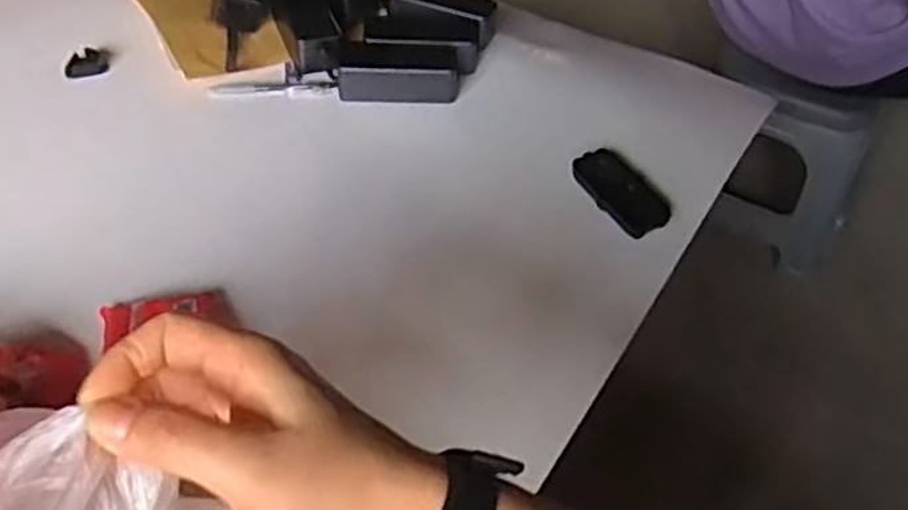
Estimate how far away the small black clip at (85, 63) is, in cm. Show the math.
Edge pixels: (64, 66), (111, 58)
True size ~ 5.1 cm
Apparent size = sqrt((111 - 64)**2 + (66 - 58)**2) = 48 px
Focal length ~ 810 px
Depth = focal length * true size / apparent size = 810 * 5.1 / 48 = 86.1 cm
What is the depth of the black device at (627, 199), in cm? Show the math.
Edge pixels: (583, 153), (658, 229)
True size ~ 10.6 cm
Apparent size = sqrt((658 - 583)**2 + (229 - 153)**2) = 107 px
Depth = focal length * true size / apparent size = 810 * 10.6 / 107 = 80.2 cm
